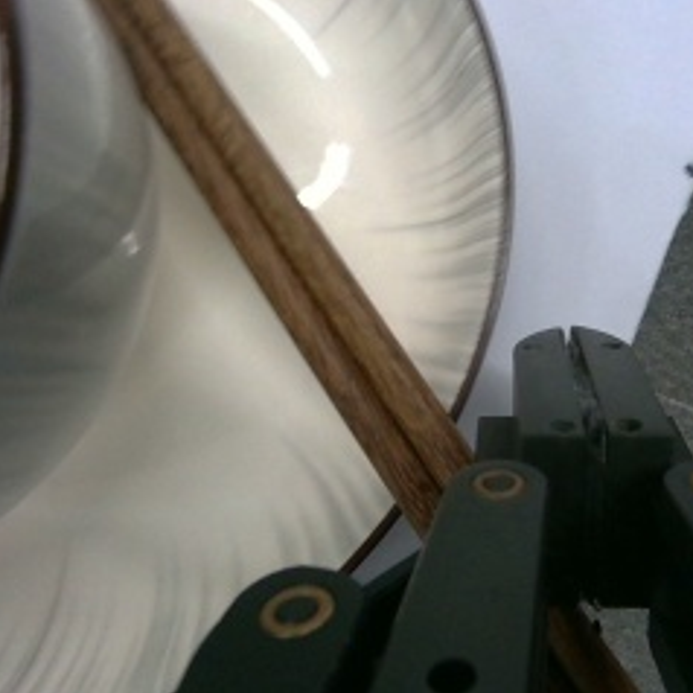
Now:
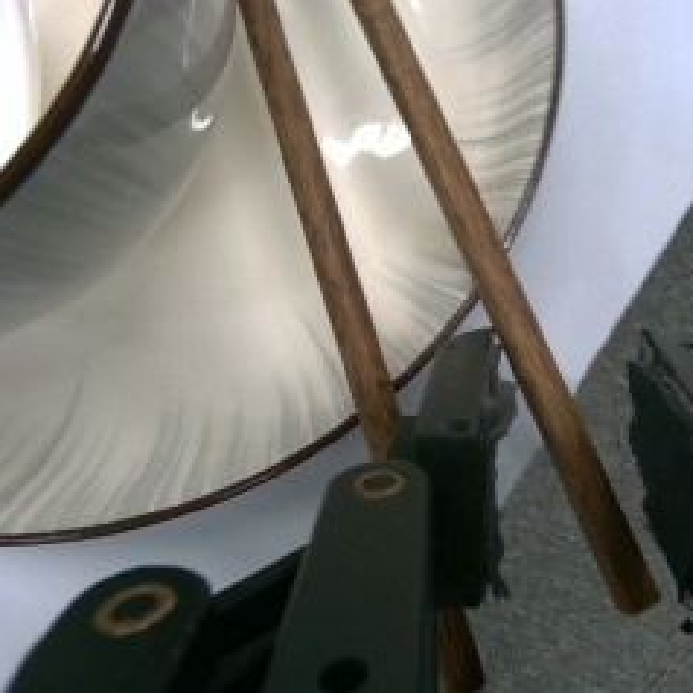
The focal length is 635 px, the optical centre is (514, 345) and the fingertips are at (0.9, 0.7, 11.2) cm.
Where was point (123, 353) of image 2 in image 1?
[108, 514]
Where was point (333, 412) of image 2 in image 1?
[333, 545]
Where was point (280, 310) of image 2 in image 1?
[265, 434]
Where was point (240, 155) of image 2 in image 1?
[196, 257]
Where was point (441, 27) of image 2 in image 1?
[373, 108]
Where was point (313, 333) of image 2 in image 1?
[301, 457]
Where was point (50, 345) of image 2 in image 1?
[27, 523]
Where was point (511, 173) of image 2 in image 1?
[476, 256]
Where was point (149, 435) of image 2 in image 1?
[147, 602]
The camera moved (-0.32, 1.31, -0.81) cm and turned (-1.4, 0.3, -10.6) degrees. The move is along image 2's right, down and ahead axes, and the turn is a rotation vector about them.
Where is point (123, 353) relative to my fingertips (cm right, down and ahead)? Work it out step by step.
Same point in image 1: (108, 514)
Lens distortion: small
Without the rotation = (108, 514) rotated by (1.4, -0.3, 10.6) degrees = (83, 421)
Disparity in y = 421 - 353 = 68 px
Pixels from centre = 421 - 345 = 76 px
Depth = (focal length × move down - pixels from centre × move ahead) / disparity = (635 × 1.31 - 76 × (-0.81)) / 68 = (831.85 - (-61.56)) / 68 = 893.41 / 68 = 13.1 cm
Right of the camera = (x - centre x) × depth / focal length = (123 - 514) × 13.1 / 635 = -8.1 cm
Down from the camera = (y - centre y) × depth / focal length = (353 - 345) × 13.1 / 635 = 0.2 cm
Offset = (right, down, depth) - fingertips = (-8.1, 0.2, 13.1) - (0.9, 0.7, 11.2) = (-9.0, -0.5, 1.9) cm
If I closed now, would that point be between the fingertips? no
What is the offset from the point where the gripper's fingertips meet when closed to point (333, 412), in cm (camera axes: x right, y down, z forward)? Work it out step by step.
Same point in image 1: (333, 545)
Lens distortion: small
Without the rotation = (333, 545) rotated by (1.4, -0.3, 10.6) degrees = (299, 492)
Disparity in y = 492 - 412 = 80 px
Pixels from centre = 492 - 345 = 147 px
Depth = (focal length × move down - pixels from centre × move ahead) / disparity = (635 × 1.31 - 147 × (-0.81)) / 80 = (831.85 - (-119.07)) / 80 = 950.92 / 80 = 11.9 cm
Right of the camera = (x - centre x) × depth / focal length = (333 - 514) × 11.9 / 635 = -3.4 cm
Down from the camera = (y - centre y) × depth / focal length = (412 - 345) × 11.9 / 635 = 1.3 cm
Offset = (right, down, depth) - fingertips = (-3.4, 1.3, 11.9) - (0.9, 0.7, 11.2) = (-4.3, 0.6, 0.7) cm
If I closed now, would that point be between the fingertips? maybe
